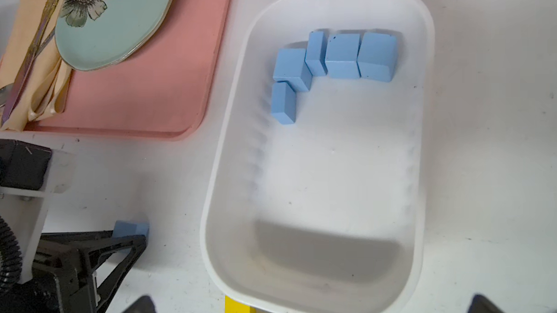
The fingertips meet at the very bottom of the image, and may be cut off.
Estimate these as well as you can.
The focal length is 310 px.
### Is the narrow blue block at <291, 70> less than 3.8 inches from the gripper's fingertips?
no

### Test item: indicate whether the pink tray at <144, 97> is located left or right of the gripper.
I'm going with left.

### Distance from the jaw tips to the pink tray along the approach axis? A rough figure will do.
Close to 12 inches.

